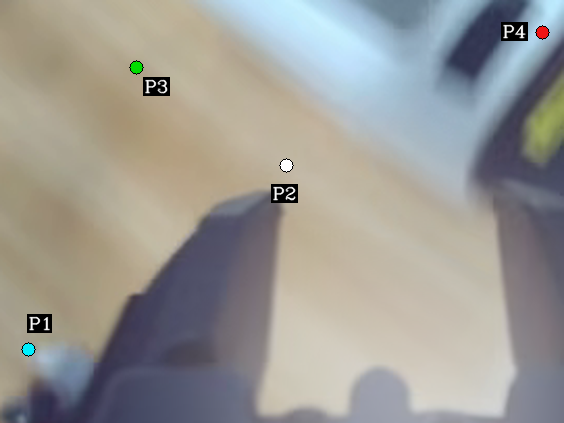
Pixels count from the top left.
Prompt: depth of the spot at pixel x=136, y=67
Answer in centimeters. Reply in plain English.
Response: In this image, the depth of the spot at pixel x=136, y=67 is roughly 53.9 centimeters.

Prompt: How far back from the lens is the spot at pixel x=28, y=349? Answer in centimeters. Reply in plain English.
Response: Relative to the camera, the spot at pixel x=28, y=349 sits at a depth of 54.6 centimeters.

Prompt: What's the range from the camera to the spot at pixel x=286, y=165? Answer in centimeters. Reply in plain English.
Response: The range from the camera to the spot at pixel x=286, y=165 is 48.5 centimeters.

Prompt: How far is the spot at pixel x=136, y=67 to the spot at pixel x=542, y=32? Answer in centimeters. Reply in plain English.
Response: The segment joining the spot at pixel x=136, y=67 and the spot at pixel x=542, y=32 has a length of 38.4 centimeters.

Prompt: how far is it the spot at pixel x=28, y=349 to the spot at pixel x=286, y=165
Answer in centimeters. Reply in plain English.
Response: The spot at pixel x=28, y=349 and the spot at pixel x=286, y=165 are 26.5 centimeters apart.

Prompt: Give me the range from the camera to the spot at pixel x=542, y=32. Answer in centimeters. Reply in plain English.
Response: From the lens, the spot at pixel x=542, y=32 is about 22.6 centimeters away.

